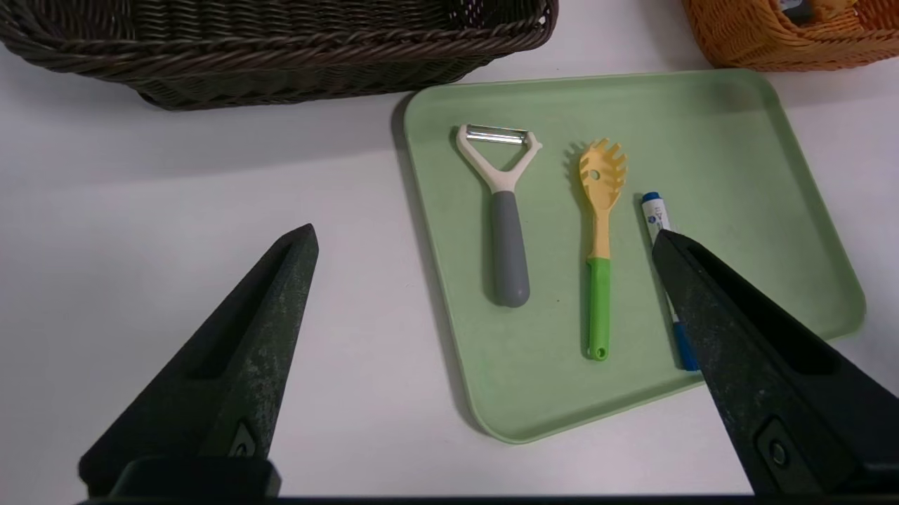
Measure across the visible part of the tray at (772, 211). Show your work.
Actual size ≈ 27.2 cm
Edges: (583, 78), (679, 391)
Size in pixels = sqrt((679 - 583)^2 + (391 - 78)^2) = 327 px
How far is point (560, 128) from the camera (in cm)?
38.4
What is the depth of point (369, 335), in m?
0.303
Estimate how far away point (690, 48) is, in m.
0.453
